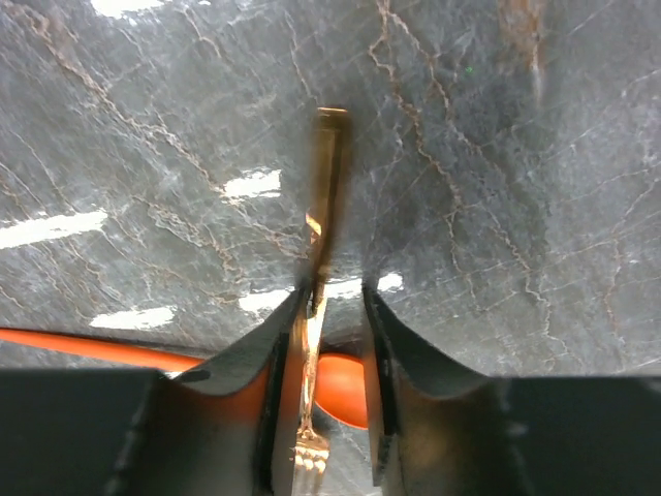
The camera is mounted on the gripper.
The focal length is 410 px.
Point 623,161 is 0.0 centimeters above the work surface.
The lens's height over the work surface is 11.2 centimeters.
